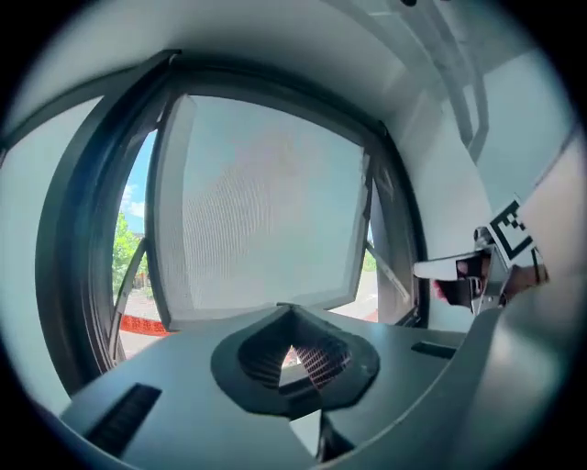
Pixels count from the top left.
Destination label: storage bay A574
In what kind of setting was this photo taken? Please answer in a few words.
Inside a white-walled space
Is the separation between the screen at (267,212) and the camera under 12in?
No
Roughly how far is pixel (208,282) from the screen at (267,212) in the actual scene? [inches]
They're about 11.4in apart.
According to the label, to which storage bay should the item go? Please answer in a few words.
Storage bay A574
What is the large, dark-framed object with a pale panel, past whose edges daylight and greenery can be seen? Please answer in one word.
Window
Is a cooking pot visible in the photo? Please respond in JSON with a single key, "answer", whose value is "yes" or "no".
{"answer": "no"}
